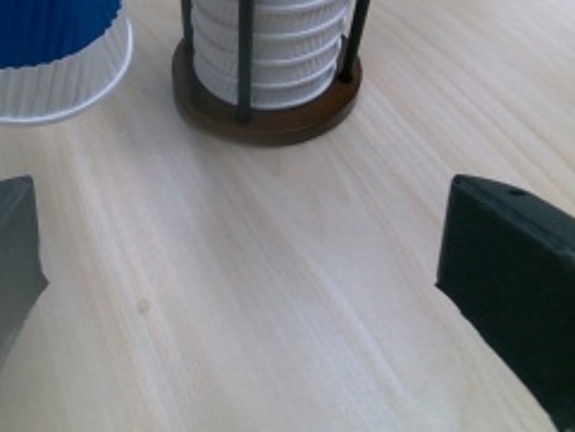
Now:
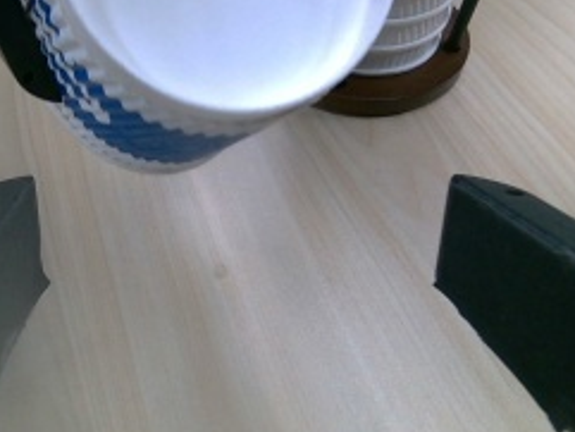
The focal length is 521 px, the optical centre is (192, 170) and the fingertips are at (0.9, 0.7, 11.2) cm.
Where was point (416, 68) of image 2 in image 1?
[315, 99]
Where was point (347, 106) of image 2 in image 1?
[255, 138]
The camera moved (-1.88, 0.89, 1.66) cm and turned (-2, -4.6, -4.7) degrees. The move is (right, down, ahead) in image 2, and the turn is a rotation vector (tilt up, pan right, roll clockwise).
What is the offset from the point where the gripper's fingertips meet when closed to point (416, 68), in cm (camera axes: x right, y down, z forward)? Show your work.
In image 1: (315, 99)
Lens distortion: small
Corrected for the turn = (315, 99) rotated by (2, 4.6, 4.7) degrees = (367, 91)
Shift in x = 367 − 416 = -49 px
Pixels from centre = 367 − 192 = 175 px
Depth = (focal length × move right − pixels from centre × move ahead) / shift = (521 × (-1.88) − 175 × 1.66) / (-49) = (-979.48 − 290.5) / (-49) = -1269.98 / (-49) = 25.9 cm
Right of the camera = (x − centre x) × depth / focal length = (416 − 192) × 25.9 / 521 = 11.1 cm
Down from the camera = (y − centre y) × depth / focal length = (68 − 170) × 25.9 / 521 = -5.1 cm
Offset = (right, down, depth) − fingertips = (11.1, -5.1, 25.9) − (0.9, 0.7, 11.2) = (10.2, -5.8, 14.7) cm
Is that point where the fingertips would close? no
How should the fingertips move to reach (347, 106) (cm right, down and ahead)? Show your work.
In image 1: (255, 138)
Lens distortion: small
Corrected for the turn = (255, 138) rotated by (2, 4.6, 4.7) degrees = (301, 126)
Shift in x = 301 − 347 = -46 px
Pixels from centre = 301 − 192 = 109 px
Depth = (focal length × move right − pixels from centre × move ahead) / shift = (521 × (-1.88) − 109 × 1.66) / (-46) = (-979.48 − 180.94) / (-46) = -1160.42 / (-46) = 25.2 cm
Right of the camera = (x − centre x) × depth / focal length = (347 − 192) × 25.2 / 521 = 7.5 cm
Down from the camera = (y − centre y) × depth / focal length = (106 − 170) × 25.2 / 521 = -3.1 cm
Offset = (right, down, depth) − fingertips = (7.5, -3.1, 25.2) − (0.9, 0.7, 11.2) = (6.6, -3.8, 14.0) cm
Is that point where the fingertips would close? no
